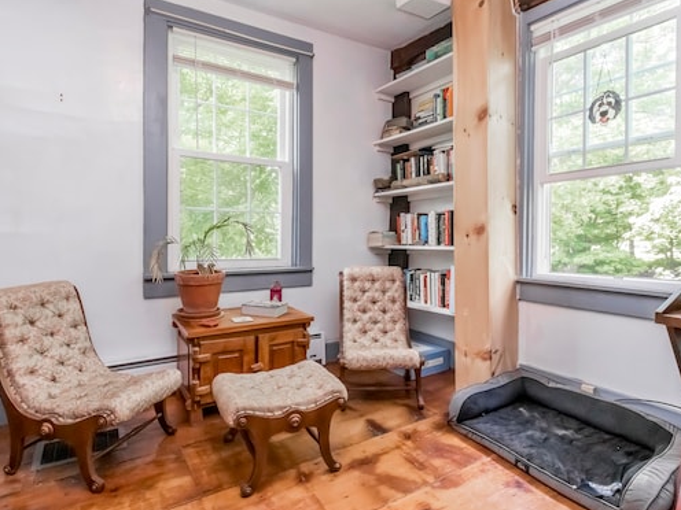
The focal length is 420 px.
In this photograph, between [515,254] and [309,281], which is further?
[309,281]

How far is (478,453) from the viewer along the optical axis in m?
2.03

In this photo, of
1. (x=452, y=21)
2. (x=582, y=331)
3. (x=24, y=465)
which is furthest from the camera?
(x=452, y=21)

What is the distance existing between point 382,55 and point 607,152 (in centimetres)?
211

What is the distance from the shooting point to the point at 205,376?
2.41 metres

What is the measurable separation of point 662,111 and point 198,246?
9.24ft

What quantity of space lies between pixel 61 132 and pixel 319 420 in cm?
220

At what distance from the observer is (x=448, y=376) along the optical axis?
3168mm

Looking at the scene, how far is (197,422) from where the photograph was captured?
238cm

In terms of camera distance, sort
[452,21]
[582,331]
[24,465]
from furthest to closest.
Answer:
[452,21] → [582,331] → [24,465]

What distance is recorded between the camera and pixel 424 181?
320cm

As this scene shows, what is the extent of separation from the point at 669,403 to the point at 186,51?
3.54 m

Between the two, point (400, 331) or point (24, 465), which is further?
point (400, 331)

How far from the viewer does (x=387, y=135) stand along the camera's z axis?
3557mm

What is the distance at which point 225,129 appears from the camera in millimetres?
3093

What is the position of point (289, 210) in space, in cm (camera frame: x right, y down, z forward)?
(-40, -35, 332)

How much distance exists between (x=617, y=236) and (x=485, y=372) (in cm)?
110

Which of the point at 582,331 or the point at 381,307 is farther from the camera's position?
the point at 381,307

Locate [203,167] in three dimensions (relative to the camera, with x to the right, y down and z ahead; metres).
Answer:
(-0.96, -0.61, 3.01)

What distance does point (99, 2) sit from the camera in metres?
2.61

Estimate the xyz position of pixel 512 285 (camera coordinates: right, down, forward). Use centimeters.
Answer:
(114, 21, 277)

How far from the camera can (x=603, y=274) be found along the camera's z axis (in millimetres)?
2449

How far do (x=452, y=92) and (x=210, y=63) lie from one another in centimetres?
171
